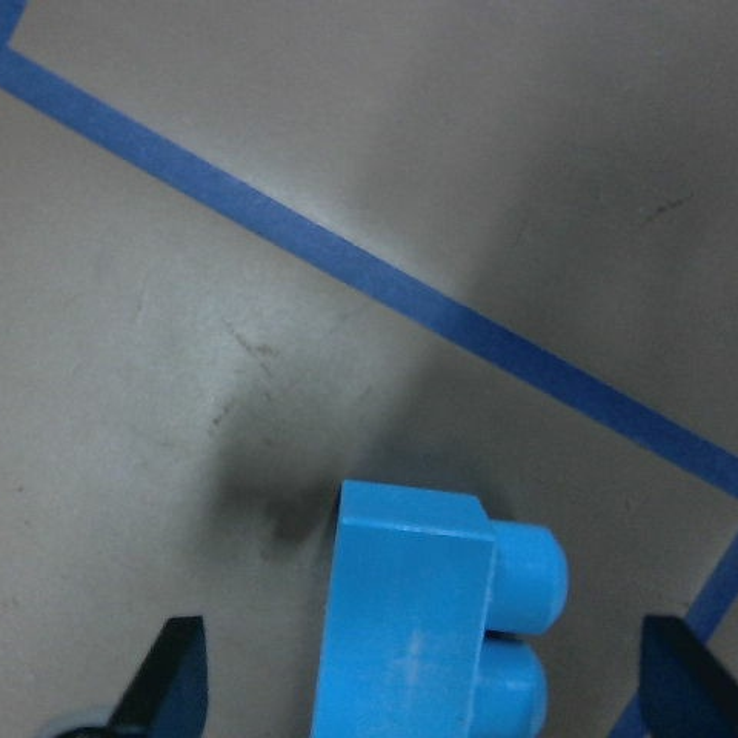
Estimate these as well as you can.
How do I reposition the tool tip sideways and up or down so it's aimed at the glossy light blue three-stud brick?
Right 0.002 m, up 0.008 m

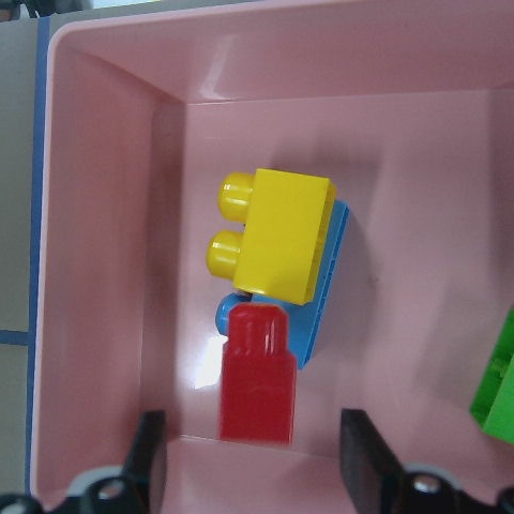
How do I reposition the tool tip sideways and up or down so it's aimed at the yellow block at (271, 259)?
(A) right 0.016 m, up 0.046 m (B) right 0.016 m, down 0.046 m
A

